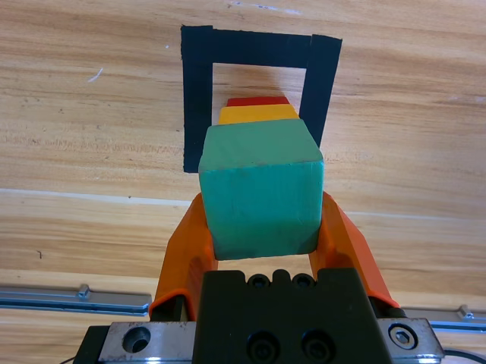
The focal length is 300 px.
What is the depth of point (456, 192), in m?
0.243
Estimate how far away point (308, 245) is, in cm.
11.4
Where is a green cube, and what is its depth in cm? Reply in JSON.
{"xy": [262, 189], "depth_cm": 10.0}
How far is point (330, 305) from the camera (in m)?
0.070
